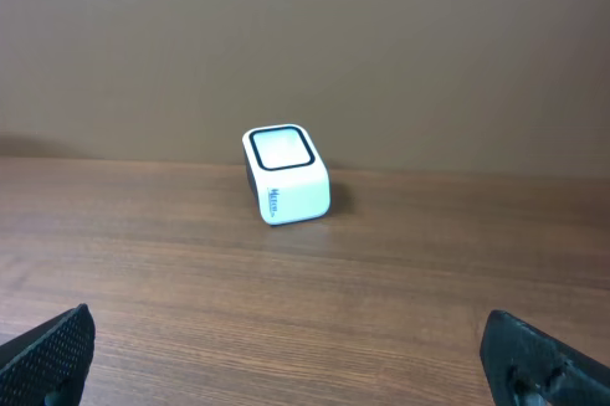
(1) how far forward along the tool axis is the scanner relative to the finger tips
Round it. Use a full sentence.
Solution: The axial distance from the jaws to the scanner is 15 inches.
